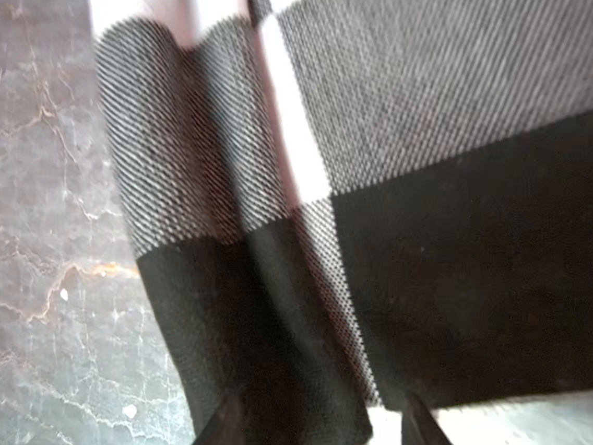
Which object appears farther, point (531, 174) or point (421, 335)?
point (421, 335)

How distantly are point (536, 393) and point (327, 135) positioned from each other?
115mm

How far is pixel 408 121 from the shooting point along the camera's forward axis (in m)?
0.123

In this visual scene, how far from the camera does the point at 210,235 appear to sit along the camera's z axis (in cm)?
13.5

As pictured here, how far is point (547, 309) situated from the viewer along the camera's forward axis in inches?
4.53

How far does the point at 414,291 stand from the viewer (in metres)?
0.131

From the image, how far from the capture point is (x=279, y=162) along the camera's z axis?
145 millimetres

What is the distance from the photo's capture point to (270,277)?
0.141 metres

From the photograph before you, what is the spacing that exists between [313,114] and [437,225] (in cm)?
6.1

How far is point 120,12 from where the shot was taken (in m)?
0.139

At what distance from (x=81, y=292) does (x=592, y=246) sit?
25.9cm

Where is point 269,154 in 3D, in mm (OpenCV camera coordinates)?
(-10, -25, 141)

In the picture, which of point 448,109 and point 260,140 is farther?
point 260,140

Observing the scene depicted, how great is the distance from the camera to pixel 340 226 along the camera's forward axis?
138 millimetres

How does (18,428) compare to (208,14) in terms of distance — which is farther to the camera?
(18,428)

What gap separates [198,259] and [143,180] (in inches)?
1.34

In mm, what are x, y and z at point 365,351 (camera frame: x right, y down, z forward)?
(28, 49, 141)
